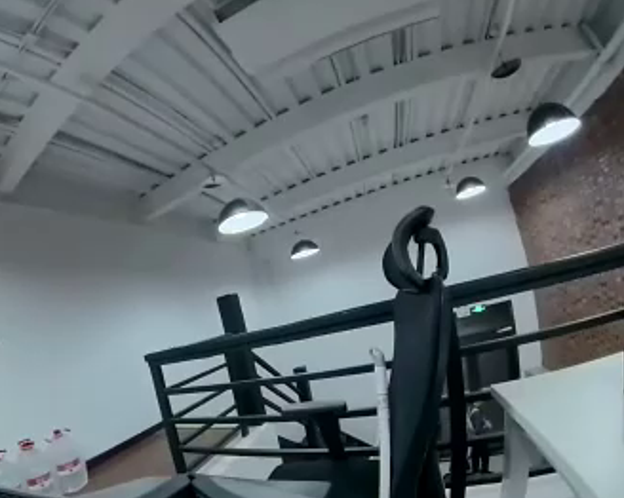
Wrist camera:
Q: Distance of the point at column 18, row 325 relative to the point at column 10, row 162 (m)? Leave out the unit.
A: 1.41
Q: How far away does the point at column 12, row 449 sit from the point where this was shot (m)? Leave out the unit.
A: 0.95
Q: Find the distance between the point at column 212, row 143 and the camera. Answer in m. Leave out the unit.
A: 3.18
Q: Which of the point at column 75, row 407 or the point at column 90, row 113 is the shorter distance from the camera?
A: point at column 75, row 407
Q: Find the depth of the point at column 18, row 325. Answer in m. Leave out the unit.
A: 1.44
Q: Which of the point at column 10, row 162 or the point at column 276, row 210 is the shorter distance from the camera?
A: point at column 10, row 162
Q: Between the point at column 90, row 113 and the point at column 75, row 407, what's the distance (m)? Leave out the unit.
A: 2.65
